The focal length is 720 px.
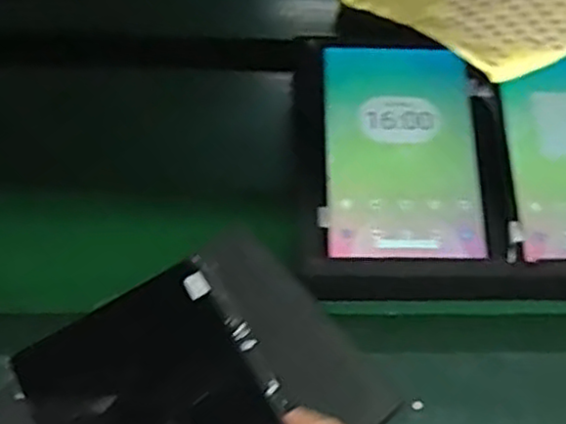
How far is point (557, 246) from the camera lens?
0.682 metres

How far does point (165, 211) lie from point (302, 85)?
0.208 meters

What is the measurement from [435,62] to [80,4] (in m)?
0.508

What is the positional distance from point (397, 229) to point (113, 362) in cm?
28.6

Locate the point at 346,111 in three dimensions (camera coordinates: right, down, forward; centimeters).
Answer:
(6.5, -10.2, 73.0)

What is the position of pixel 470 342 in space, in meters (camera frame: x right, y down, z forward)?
(0.173, 0.121, 0.659)

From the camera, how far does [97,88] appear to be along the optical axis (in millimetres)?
871

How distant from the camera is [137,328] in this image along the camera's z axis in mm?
596

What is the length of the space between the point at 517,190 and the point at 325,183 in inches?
7.59

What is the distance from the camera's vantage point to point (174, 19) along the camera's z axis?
3.667ft

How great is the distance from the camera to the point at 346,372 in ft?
2.039

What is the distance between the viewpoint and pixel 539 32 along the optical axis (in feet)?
1.148

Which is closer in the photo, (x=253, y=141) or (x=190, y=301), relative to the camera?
(x=190, y=301)

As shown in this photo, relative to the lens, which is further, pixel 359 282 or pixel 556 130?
pixel 556 130

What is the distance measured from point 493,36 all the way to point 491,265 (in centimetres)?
33.0

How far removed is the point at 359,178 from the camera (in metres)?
0.700

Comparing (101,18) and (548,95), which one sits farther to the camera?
(101,18)

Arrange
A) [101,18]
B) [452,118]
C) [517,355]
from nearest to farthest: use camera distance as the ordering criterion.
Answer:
1. [517,355]
2. [452,118]
3. [101,18]

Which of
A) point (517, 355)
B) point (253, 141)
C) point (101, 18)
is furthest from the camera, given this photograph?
point (101, 18)

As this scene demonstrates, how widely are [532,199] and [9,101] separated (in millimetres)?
614

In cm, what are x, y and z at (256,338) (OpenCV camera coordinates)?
(-2.2, 10.4, 59.4)

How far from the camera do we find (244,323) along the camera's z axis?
598 millimetres

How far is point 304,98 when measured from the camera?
2.635 feet
